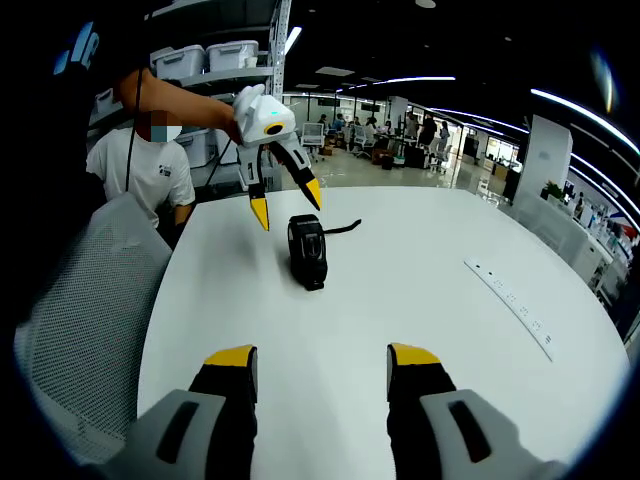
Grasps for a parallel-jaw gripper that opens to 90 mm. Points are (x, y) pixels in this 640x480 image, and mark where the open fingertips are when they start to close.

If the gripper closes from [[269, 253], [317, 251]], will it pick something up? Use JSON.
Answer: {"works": false, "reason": "finger_hits_object"}

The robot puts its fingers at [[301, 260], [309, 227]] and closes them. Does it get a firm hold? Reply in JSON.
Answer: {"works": false, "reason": "blocked"}

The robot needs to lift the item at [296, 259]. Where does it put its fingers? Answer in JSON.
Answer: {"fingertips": [[287, 248], [328, 241]]}

